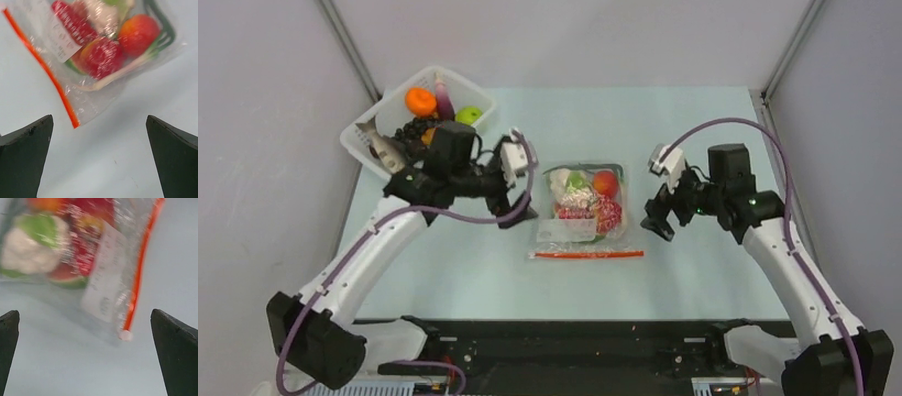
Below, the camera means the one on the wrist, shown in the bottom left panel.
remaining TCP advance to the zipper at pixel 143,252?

The zipper at pixel 143,252: 213 mm.

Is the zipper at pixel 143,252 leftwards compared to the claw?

No

